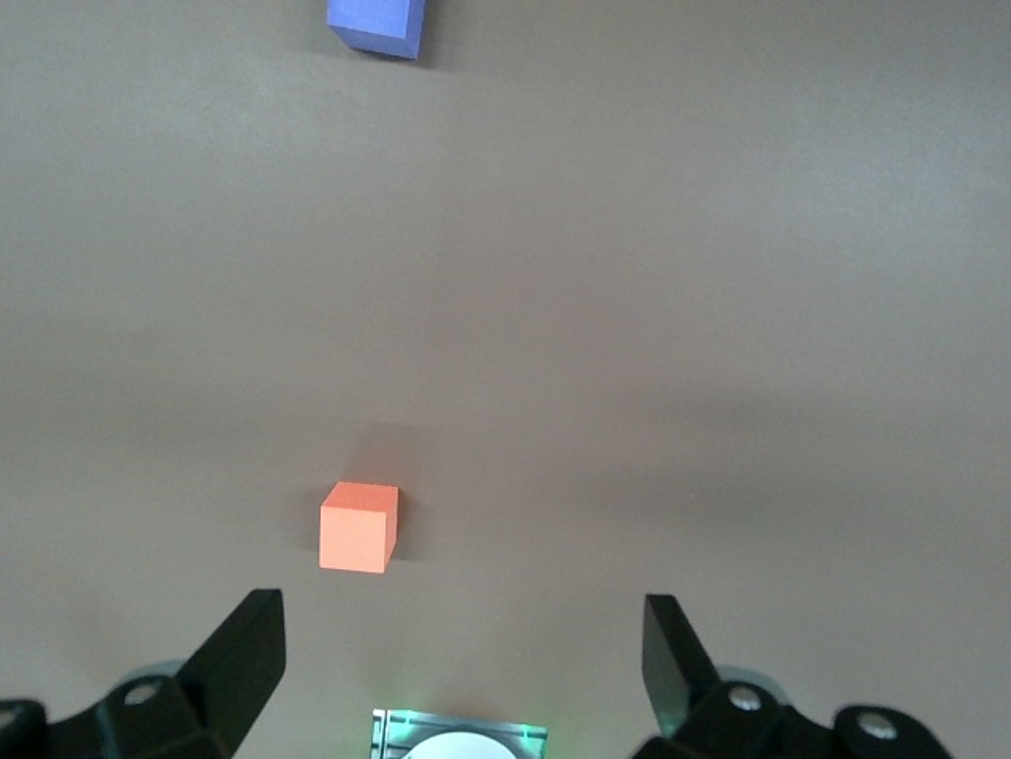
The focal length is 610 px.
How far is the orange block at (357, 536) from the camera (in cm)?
57.4
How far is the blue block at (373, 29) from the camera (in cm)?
46.8
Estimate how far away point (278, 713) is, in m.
0.68
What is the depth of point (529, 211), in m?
0.54
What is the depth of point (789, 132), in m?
0.53
